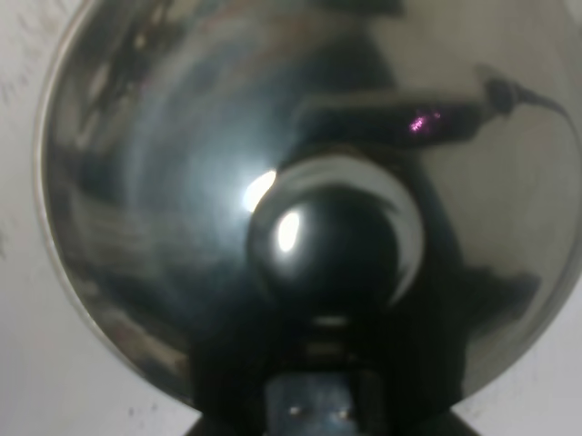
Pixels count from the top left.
Of the surface at (x=17, y=18) and the surface at (x=28, y=383), the one nearer the lens is the surface at (x=17, y=18).
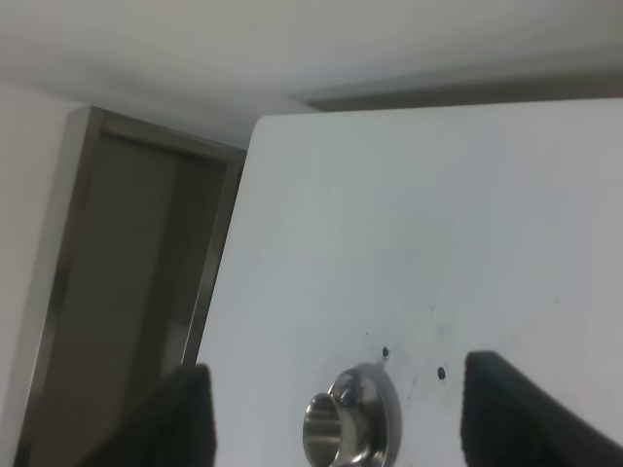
Of the surface at (x=218, y=172) and the surface at (x=564, y=419), the one nearer the lens is the surface at (x=564, y=419).
